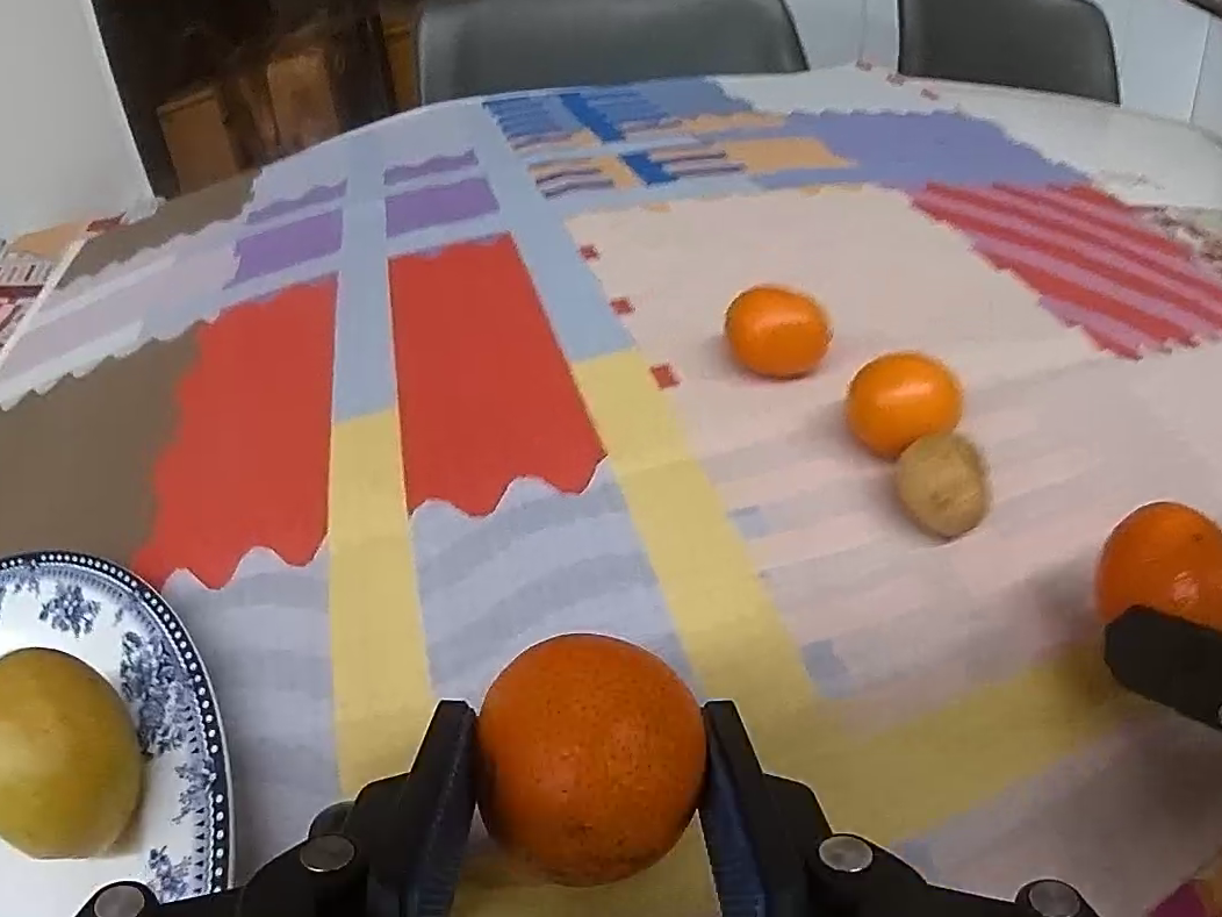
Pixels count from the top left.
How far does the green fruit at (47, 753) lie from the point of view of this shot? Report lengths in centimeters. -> About 11.4 centimeters.
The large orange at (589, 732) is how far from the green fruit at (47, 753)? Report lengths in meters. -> About 0.117 meters.
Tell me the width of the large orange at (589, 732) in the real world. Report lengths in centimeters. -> About 3.3 centimeters.
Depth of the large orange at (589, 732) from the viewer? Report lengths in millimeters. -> About 94 millimeters.
